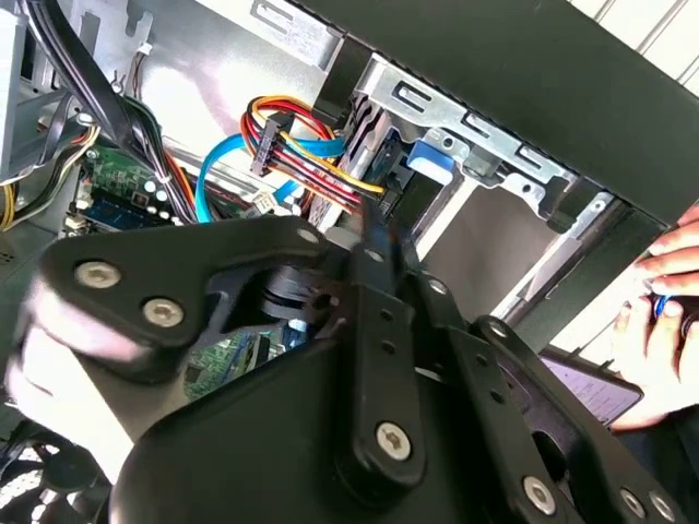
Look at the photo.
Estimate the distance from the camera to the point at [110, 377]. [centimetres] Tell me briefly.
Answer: The depth is 6.7 cm.
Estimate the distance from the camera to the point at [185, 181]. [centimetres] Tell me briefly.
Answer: Approximately 25.4 cm.
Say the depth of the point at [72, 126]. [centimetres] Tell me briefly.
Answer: Maybe 26.0 cm.
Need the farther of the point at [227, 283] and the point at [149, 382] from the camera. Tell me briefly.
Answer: That would be the point at [227, 283].
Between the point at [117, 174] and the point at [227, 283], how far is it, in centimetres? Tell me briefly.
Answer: They're about 26.5 cm apart.
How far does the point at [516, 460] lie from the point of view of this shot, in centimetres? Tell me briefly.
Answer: Estimated at 7.1 cm.
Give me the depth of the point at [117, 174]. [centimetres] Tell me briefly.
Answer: Close to 30.6 cm.
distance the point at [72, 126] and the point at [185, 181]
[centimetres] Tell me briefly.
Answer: I get 8.0 cm.
